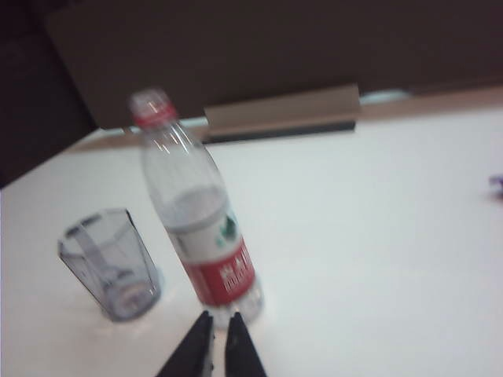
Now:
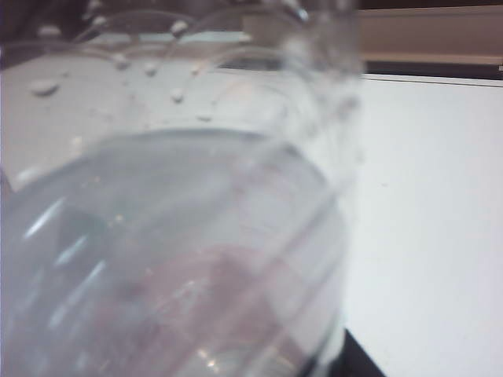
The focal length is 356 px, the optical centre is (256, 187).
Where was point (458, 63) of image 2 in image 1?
[335, 123]
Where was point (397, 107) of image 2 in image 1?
[298, 156]
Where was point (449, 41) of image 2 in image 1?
[328, 110]
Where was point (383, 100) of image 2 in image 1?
[291, 153]
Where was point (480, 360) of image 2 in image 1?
[313, 251]
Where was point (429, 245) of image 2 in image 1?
[302, 219]
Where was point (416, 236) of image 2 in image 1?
[298, 216]
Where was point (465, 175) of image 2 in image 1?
[323, 186]
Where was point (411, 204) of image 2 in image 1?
[298, 204]
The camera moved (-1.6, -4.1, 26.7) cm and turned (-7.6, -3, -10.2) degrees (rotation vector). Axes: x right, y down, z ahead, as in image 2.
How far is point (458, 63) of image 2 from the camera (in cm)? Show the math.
Same point in image 1: (335, 123)
Lens distortion: small
With the camera's turn undone = (335, 123) rotated by (7.6, 3, 10.2) degrees = (372, 89)
Disparity in x = 372 - 458 = -86 px
Pixels from centre = 372 - 256 = 116 px
Depth = (focal length * move right - pixels from centre * move ahead) / disparity = (356 * (-1.6) - 116 * 26.7) / (-86) = (-569.6 - 3097.2) / (-86) = -3666.8 / (-86) = 42.6 cm
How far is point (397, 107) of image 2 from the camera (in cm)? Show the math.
Same point in image 1: (298, 156)
Lens distortion: small
With the camera's turn undone = (298, 156) rotated by (7.6, 3, 10.2) degrees = (327, 117)
Disparity in x = 327 - 397 = -70 px
Pixels from centre = 327 - 256 = 71 px
Depth = (focal length * move right - pixels from centre * move ahead) / disparity = (356 * (-1.6) - 71 * 26.7) / (-70) = (-569.6 - 1895.7) / (-70) = -2465.3 / (-70) = 35.2 cm
